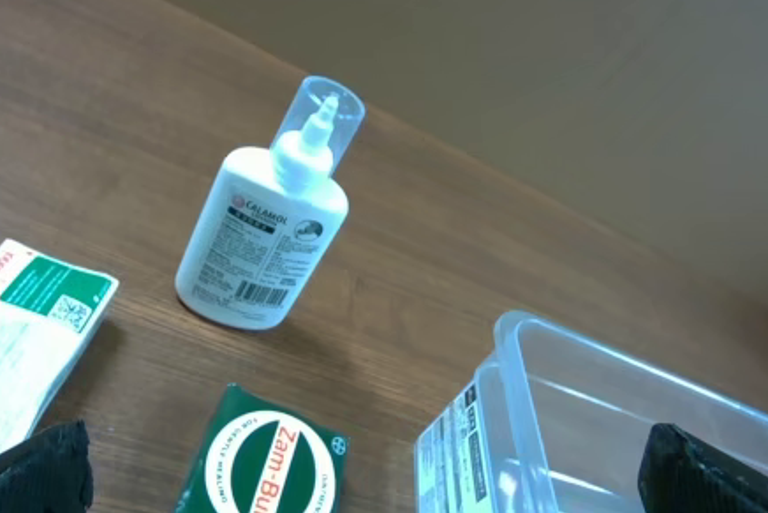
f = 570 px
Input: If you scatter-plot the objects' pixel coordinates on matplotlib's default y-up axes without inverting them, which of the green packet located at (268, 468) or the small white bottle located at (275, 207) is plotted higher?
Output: the green packet
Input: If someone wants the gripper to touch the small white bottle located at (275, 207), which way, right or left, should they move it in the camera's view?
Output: left
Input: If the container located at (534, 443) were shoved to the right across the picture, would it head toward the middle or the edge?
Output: the edge
